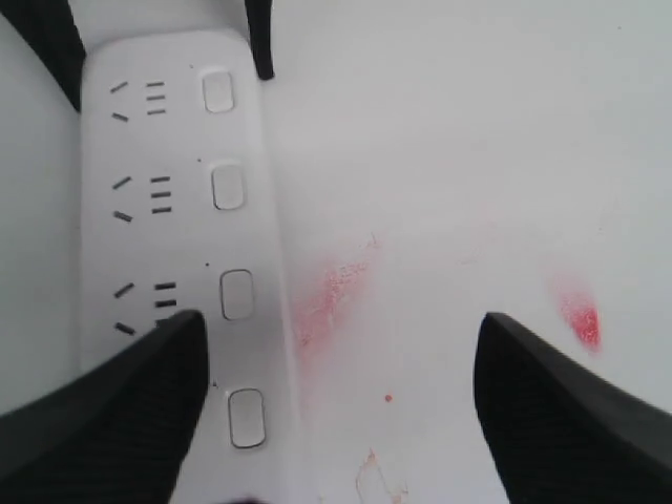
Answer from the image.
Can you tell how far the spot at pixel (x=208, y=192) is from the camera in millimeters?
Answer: The range from the camera to the spot at pixel (x=208, y=192) is 198mm.
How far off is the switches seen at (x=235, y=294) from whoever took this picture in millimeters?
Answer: Along the camera's viewing axis, the switches seen at (x=235, y=294) are 188mm out.
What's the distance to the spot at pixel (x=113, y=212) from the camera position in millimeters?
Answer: The range from the camera to the spot at pixel (x=113, y=212) is 195mm.
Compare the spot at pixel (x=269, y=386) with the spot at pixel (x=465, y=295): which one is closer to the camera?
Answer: Comparing the spot at pixel (x=269, y=386) with the spot at pixel (x=465, y=295), the nearer to the camera is the spot at pixel (x=269, y=386).
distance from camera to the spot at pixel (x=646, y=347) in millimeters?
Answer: The depth at the spot at pixel (x=646, y=347) is 217mm.
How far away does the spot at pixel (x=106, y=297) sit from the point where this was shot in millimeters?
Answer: In this image, the depth of the spot at pixel (x=106, y=297) is roughly 186mm.
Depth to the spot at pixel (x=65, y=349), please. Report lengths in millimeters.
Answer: The spot at pixel (x=65, y=349) sits 207mm from the camera.
